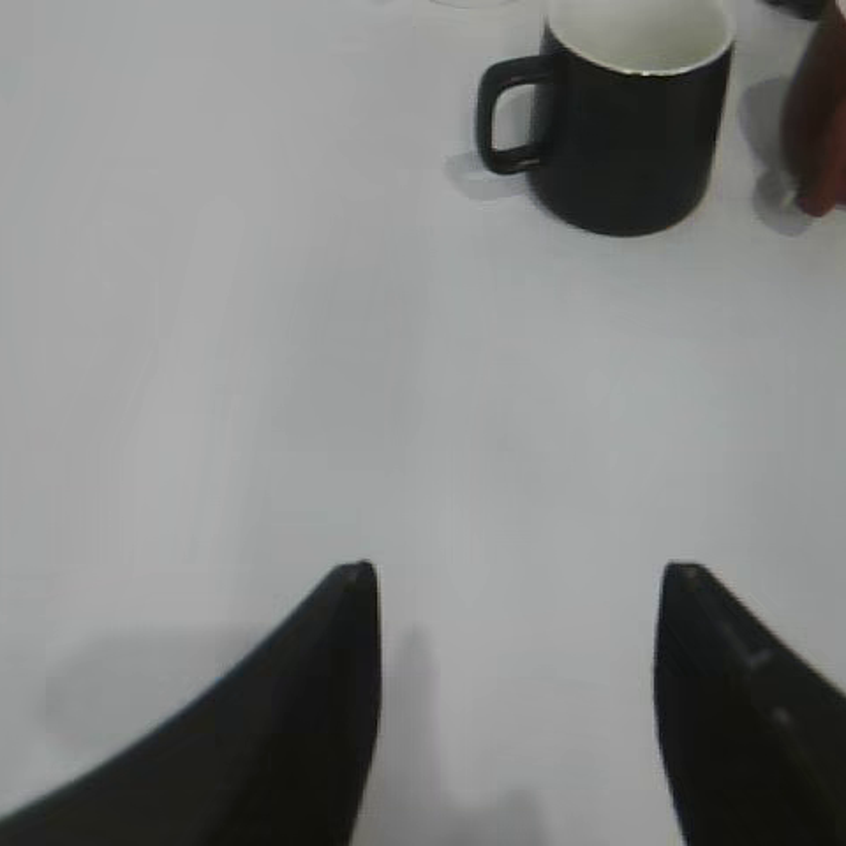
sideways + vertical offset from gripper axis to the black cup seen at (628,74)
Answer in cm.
right: 5 and up: 7
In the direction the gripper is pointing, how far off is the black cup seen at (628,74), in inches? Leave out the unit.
11
